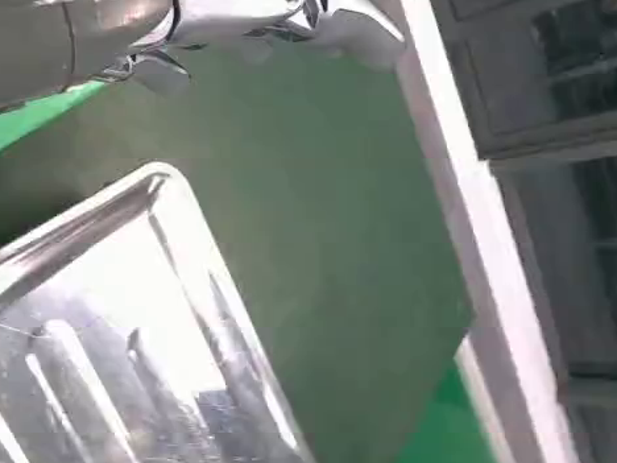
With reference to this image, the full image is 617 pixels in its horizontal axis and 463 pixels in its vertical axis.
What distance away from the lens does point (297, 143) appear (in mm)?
498

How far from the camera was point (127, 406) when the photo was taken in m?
0.26

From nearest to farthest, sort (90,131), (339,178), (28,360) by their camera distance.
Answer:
(28,360), (90,131), (339,178)

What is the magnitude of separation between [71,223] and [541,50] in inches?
93.51

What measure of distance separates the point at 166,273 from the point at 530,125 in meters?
2.37

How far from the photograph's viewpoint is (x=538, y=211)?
2.58m

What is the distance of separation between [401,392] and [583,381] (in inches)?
98.13

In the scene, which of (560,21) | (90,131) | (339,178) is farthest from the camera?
(560,21)

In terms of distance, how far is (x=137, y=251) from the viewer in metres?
0.27

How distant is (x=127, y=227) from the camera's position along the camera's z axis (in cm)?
26.0

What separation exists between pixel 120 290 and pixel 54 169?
0.313 ft

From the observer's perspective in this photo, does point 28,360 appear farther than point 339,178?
No

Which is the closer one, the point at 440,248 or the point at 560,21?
the point at 440,248

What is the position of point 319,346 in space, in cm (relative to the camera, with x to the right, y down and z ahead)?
(0.8, 9.8, 49.4)

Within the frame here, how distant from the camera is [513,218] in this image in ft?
8.46

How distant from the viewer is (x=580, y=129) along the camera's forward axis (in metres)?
2.29

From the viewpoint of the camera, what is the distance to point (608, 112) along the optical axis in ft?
7.35

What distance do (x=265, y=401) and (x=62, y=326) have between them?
12.8 cm

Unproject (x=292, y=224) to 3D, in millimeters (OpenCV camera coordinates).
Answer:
(-15, -6, 481)

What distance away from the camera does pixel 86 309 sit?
24.5cm

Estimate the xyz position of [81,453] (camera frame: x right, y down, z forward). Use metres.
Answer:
(-0.100, 0.097, 0.242)

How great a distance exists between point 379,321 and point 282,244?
0.17 meters
